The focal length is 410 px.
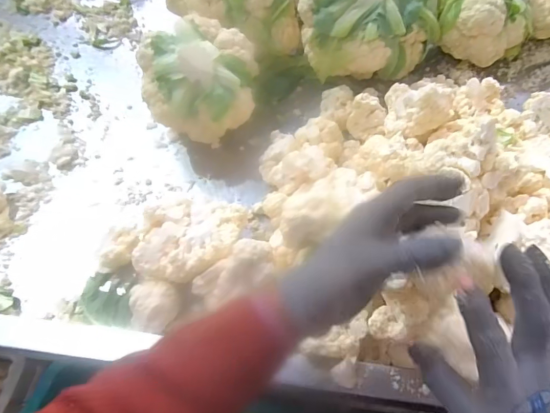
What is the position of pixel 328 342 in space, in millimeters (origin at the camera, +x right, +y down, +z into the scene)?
(52, 126, 380)

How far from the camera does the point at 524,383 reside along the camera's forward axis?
0.801 ft

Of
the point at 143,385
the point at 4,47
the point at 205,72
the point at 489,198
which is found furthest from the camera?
the point at 4,47

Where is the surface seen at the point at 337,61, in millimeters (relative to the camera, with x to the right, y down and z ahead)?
(97, -218, 595)

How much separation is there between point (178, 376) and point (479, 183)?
0.30 meters

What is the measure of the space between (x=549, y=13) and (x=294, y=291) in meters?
0.67

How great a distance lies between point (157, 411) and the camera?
0.28 meters

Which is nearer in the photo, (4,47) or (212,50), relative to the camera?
(212,50)

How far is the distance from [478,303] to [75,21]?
2.822 feet

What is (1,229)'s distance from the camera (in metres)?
0.59

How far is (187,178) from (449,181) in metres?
0.41

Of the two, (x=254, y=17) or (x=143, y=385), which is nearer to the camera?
(x=143, y=385)

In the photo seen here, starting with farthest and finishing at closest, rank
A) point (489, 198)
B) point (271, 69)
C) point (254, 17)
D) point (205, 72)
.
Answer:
1. point (271, 69)
2. point (254, 17)
3. point (205, 72)
4. point (489, 198)

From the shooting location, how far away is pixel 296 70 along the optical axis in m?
0.68

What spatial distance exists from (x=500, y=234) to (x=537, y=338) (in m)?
0.15

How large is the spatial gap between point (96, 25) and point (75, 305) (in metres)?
0.54

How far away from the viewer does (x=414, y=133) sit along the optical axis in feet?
1.62

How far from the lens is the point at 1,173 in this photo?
2.115 feet

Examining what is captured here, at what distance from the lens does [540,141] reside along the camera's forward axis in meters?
0.48

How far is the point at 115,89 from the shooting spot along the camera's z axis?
0.72 m

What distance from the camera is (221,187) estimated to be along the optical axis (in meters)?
0.60

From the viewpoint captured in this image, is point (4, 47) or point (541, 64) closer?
point (541, 64)

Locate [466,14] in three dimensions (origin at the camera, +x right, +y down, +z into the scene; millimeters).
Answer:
(289, -288, 564)
